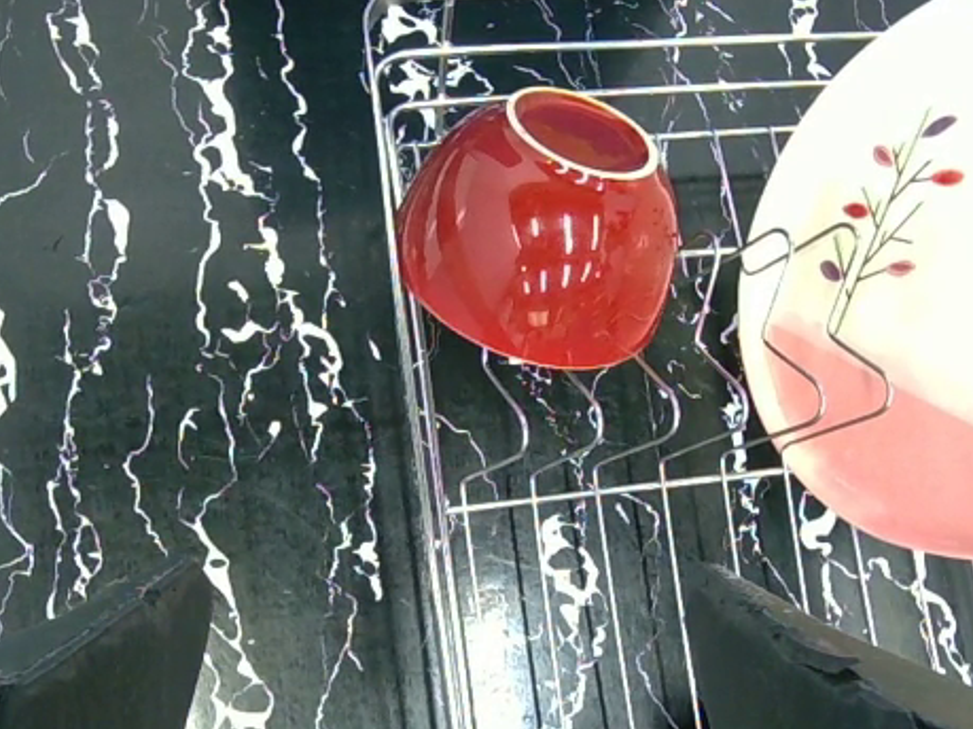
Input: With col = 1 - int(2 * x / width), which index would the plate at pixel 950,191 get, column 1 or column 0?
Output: Column 0
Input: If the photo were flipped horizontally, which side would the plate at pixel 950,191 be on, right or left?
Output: Left
